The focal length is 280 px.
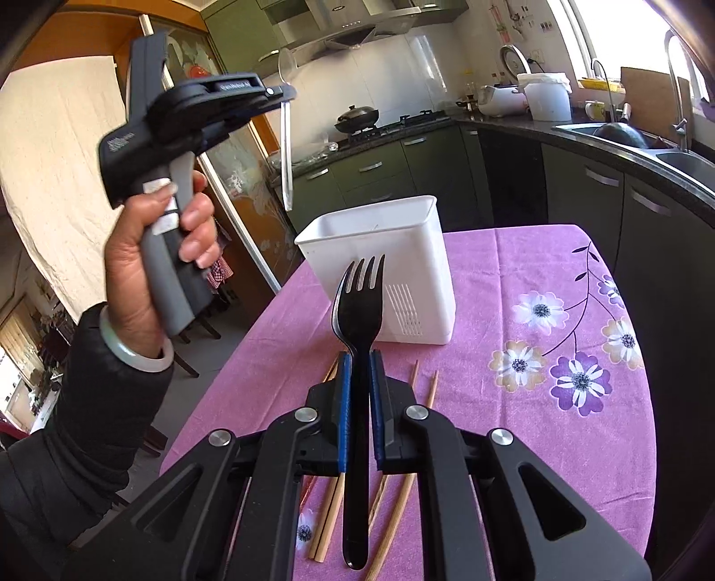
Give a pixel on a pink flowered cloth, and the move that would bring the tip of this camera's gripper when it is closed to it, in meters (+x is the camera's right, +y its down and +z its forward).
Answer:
(536, 402), offset (0.170, 0.065, 0.075)

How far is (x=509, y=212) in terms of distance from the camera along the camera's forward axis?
49.06 inches

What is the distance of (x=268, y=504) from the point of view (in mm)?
44

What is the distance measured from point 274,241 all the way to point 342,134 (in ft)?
3.508

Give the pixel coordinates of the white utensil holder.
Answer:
(417, 261)

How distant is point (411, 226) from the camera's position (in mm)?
213

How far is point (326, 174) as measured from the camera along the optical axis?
64.45 inches

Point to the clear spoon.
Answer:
(286, 151)

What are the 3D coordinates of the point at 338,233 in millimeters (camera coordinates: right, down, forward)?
(-20, -72, 317)

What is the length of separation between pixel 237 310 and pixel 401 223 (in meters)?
2.161

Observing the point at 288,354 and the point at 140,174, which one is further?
the point at 288,354

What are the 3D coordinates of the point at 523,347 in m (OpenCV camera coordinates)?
(0.183, 0.057, 0.255)

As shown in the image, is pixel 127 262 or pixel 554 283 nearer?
pixel 127 262

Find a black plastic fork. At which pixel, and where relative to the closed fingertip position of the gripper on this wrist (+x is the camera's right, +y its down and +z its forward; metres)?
[358,308], offset (0.001, -0.030, 0.004)

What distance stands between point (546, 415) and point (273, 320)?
17.44 inches

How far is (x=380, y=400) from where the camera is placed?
0.081 meters

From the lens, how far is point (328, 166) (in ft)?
5.260

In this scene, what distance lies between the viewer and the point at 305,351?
38.7cm

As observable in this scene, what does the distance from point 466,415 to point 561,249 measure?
0.306m

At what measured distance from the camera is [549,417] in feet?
0.611

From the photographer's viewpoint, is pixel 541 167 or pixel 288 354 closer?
pixel 288 354
